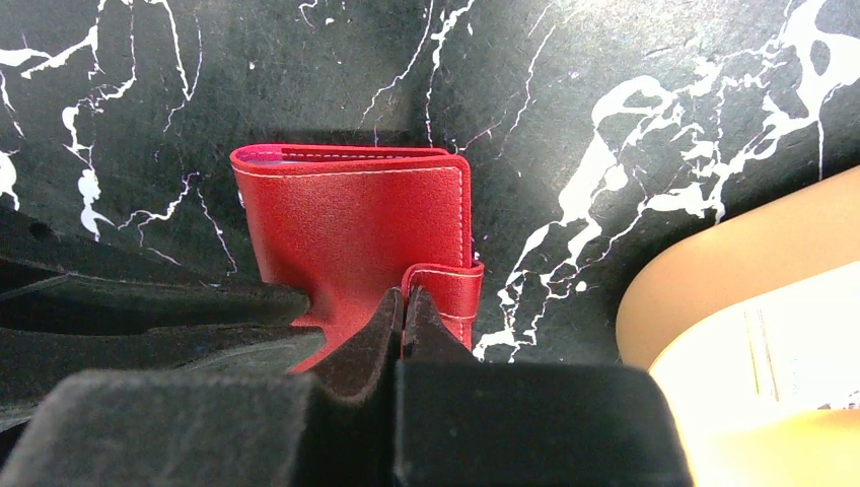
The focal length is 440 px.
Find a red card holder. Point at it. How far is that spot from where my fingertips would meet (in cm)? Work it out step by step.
Where the fingertips would meet: pixel (407, 300), depth ≈ 14.9 cm
Red card holder: pixel (359, 210), depth ≈ 14.0 cm
Ahead = object depth − fingertip depth = 14.0 − 14.9 = -0.9 cm
Right of the fingertips ≈ -1.5 cm
Down from the fingertips ≈ -3.0 cm
Distance = √(ahead² + right² + down²) = √((-0.9)² + (-1.5)² + (-3.0)²) = 3.5 cm
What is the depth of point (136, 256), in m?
0.124
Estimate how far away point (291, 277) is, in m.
0.157
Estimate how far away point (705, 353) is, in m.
0.166
